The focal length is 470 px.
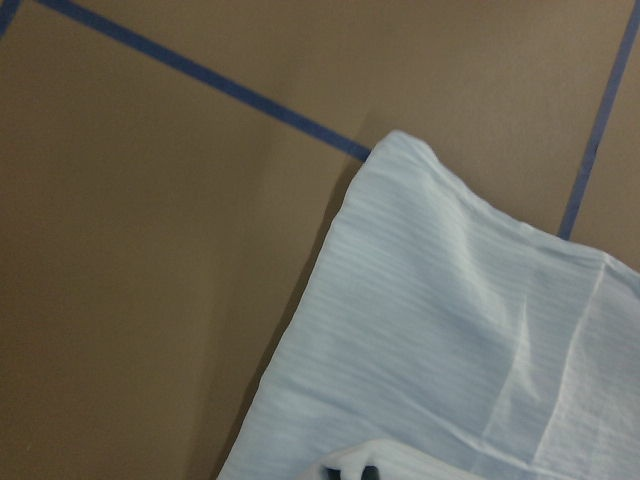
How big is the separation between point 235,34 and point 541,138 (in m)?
0.23

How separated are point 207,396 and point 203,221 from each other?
0.356ft

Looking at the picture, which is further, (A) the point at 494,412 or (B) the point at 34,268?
(A) the point at 494,412

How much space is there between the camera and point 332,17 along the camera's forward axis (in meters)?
0.32

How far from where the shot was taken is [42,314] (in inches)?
10.83

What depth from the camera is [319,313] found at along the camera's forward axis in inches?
11.87

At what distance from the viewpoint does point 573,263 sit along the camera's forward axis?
0.33 meters

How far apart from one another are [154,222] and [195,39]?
0.12 meters

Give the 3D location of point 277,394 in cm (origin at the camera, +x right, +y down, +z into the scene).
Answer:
(-2.7, 9.5, 29.2)

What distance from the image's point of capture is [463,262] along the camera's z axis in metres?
0.32

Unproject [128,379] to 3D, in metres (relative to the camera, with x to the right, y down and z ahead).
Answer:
(-0.115, 0.082, 0.279)

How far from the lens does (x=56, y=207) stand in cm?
28.1

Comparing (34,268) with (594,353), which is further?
(594,353)

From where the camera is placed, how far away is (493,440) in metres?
0.31

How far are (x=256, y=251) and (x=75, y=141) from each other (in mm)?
129

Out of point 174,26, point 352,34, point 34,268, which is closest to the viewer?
point 34,268

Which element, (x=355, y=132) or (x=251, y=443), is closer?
(x=251, y=443)

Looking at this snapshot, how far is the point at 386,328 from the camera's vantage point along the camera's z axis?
1.012ft

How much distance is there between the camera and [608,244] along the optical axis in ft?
1.12

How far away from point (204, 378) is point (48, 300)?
10.3cm

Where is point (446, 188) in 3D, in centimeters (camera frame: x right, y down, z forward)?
(8.6, -3.7, 31.6)

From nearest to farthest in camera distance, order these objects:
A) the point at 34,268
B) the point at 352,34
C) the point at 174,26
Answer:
the point at 34,268, the point at 174,26, the point at 352,34

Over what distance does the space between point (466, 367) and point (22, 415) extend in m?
0.28
